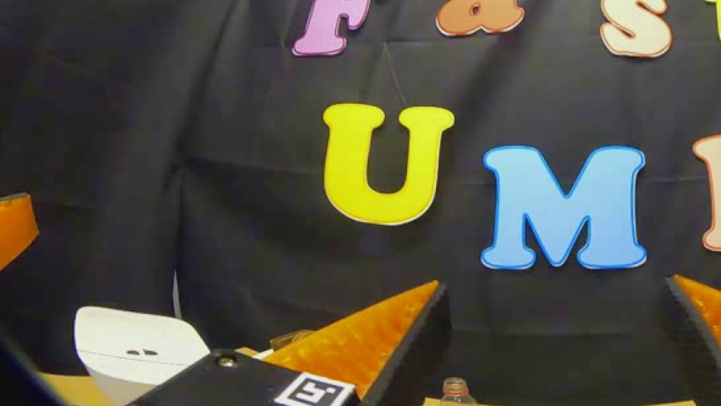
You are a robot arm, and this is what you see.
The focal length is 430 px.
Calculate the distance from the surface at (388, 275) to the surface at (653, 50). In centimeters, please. I'd say 83.8 cm.
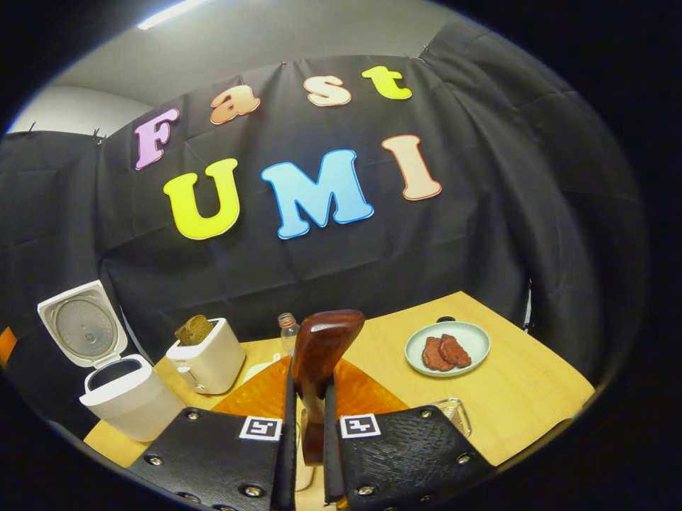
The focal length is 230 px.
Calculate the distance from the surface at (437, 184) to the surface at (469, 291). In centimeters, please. I'd say 48.2 cm.
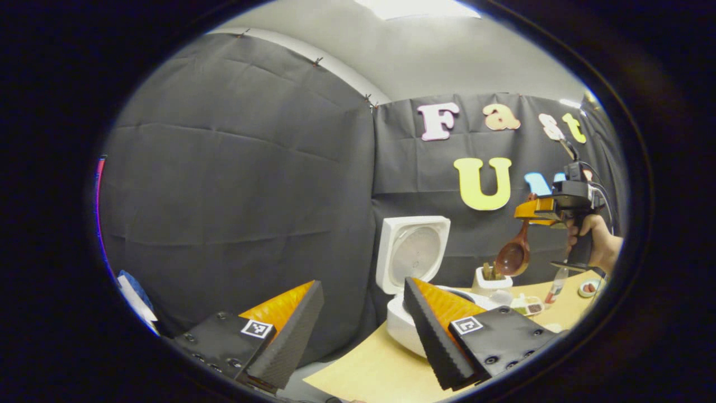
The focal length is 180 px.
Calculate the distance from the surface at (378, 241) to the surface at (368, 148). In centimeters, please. I'd say 72.3 cm.
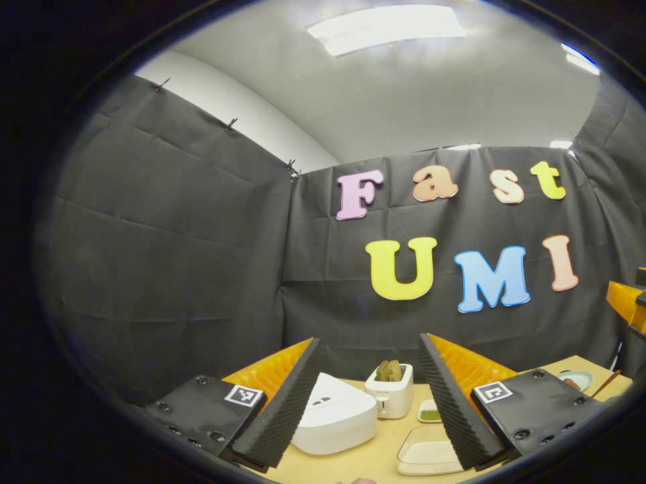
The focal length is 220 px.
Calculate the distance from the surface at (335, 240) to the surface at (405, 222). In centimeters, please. I'd say 40.2 cm.
